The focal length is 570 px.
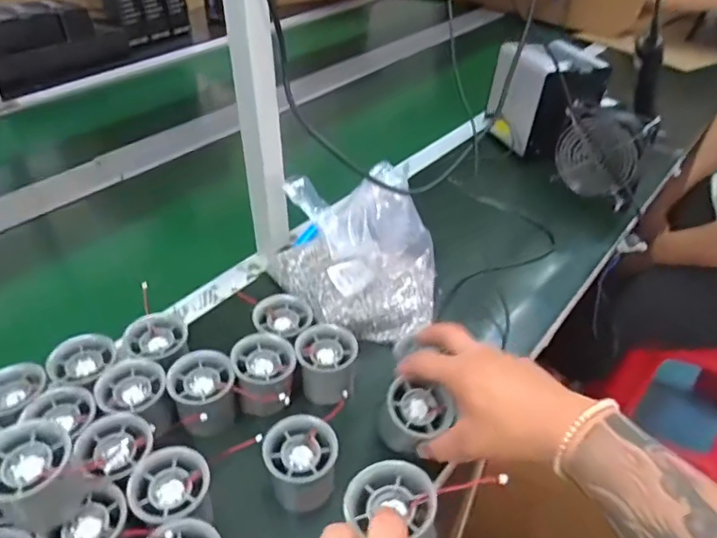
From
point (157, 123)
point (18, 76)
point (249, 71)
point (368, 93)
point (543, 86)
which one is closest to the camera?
point (249, 71)

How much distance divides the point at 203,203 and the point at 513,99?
1.131m

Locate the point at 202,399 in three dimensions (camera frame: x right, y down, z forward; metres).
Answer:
(-0.131, 0.110, 0.476)

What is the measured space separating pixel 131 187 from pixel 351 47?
0.859 meters

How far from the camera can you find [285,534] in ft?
1.508

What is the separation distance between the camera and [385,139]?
7.317 ft

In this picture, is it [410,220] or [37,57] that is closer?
[410,220]

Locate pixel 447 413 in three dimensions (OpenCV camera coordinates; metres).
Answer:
(0.074, 0.121, 0.473)

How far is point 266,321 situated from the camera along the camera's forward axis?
1.811ft

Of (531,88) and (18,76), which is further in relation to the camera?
(18,76)

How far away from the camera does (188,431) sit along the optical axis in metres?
0.503

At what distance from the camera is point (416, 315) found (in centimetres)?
58.8

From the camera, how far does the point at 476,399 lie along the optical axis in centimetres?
41.8

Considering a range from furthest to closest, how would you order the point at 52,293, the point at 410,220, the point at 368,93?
the point at 368,93 > the point at 52,293 > the point at 410,220

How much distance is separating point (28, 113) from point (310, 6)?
0.935 meters

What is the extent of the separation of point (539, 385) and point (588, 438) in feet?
0.202

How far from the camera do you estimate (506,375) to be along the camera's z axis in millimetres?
437

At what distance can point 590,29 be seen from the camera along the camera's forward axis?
5.038ft

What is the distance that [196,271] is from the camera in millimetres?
1797

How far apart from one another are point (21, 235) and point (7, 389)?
76.6 centimetres

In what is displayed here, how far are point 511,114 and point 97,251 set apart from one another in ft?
3.086

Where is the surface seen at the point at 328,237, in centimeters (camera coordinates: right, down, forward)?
(-3.2, -3.2, 59.1)

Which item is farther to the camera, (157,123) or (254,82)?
(157,123)
